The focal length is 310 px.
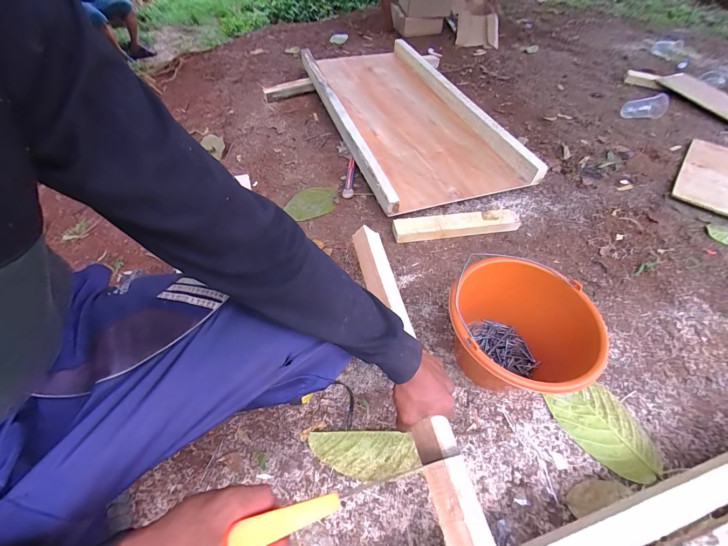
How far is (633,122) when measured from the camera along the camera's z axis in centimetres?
131.2

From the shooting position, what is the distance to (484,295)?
66.9 cm

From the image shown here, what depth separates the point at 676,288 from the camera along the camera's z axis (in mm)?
778

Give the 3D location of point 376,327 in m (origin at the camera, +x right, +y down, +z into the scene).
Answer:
(0.016, 0.067, 0.386)

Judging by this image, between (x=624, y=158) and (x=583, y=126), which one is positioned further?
(x=583, y=126)

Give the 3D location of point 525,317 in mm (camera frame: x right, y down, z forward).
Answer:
(332, 92, 640)

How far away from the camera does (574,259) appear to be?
828 millimetres

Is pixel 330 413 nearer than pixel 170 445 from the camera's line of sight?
No

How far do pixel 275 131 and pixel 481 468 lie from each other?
1210 millimetres

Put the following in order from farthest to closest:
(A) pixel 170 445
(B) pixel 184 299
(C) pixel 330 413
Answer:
(C) pixel 330 413, (B) pixel 184 299, (A) pixel 170 445

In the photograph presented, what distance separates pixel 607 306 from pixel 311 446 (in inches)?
28.94

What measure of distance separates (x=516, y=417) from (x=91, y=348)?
0.658m

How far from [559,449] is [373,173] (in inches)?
29.11

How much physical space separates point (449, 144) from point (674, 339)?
794 mm

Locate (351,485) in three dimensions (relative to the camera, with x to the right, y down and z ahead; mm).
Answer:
(-20, 352, 515)

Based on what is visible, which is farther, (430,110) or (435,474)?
(430,110)

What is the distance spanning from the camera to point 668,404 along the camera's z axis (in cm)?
60.1

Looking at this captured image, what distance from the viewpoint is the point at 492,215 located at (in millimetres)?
860

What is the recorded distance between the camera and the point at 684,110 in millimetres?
1357

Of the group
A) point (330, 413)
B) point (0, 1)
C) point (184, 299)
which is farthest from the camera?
point (330, 413)

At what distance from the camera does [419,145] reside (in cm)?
103.7

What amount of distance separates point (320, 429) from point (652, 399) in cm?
64.5

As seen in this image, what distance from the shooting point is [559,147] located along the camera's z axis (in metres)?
1.139
